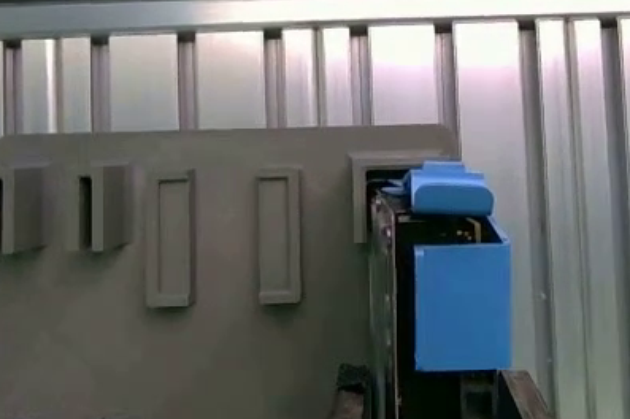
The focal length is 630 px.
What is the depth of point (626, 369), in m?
0.29
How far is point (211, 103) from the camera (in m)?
0.29
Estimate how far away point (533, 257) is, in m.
0.29
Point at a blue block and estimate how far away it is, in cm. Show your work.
Pixel: (464, 281)
Edges: (462, 245), (462, 370)
Span in the image = 370 − 245 = 125 px
Real span ≈ 2.5 cm
Distance from the camera = focal length × real span / span in the image = 630 × 2.5 / 125 = 12.6 cm
